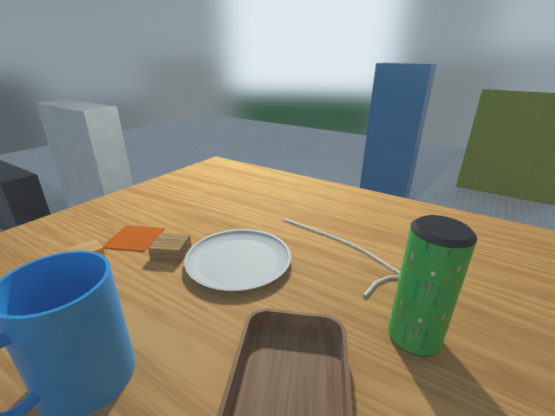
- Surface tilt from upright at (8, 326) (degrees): 0°
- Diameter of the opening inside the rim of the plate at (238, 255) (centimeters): 14.0 cm
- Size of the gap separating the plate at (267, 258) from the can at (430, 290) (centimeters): 13.8 cm
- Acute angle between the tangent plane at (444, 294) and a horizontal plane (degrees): 90°
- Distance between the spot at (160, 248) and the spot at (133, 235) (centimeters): 9.8 cm
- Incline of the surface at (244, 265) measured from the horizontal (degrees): 0°
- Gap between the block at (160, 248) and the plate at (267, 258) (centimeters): 0.6 cm
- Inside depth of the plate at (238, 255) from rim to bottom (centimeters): 0.9 cm
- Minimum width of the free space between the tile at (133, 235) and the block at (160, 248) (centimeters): 1.9 cm
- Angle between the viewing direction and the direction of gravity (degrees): 64°
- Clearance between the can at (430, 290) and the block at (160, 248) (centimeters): 28.2 cm
